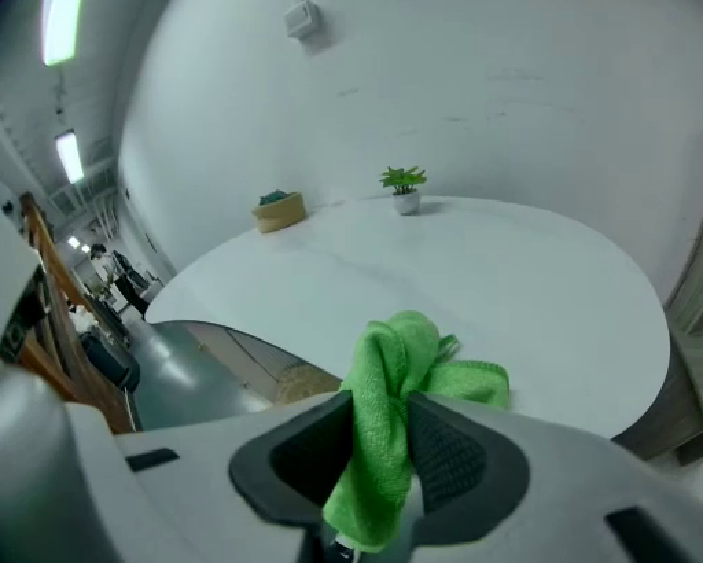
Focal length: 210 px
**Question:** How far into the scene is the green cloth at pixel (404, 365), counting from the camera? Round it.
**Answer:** The camera is 11cm from the green cloth at pixel (404, 365).

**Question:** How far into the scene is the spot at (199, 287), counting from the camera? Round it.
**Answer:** The camera is 48cm from the spot at (199, 287).

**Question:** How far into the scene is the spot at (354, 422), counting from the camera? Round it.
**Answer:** The camera is 9cm from the spot at (354, 422).

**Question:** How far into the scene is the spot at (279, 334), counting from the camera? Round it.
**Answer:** The camera is 23cm from the spot at (279, 334).

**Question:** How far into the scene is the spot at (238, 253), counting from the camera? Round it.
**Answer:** The camera is 60cm from the spot at (238, 253).

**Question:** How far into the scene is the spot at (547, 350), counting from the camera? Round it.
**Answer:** The camera is 11cm from the spot at (547, 350).

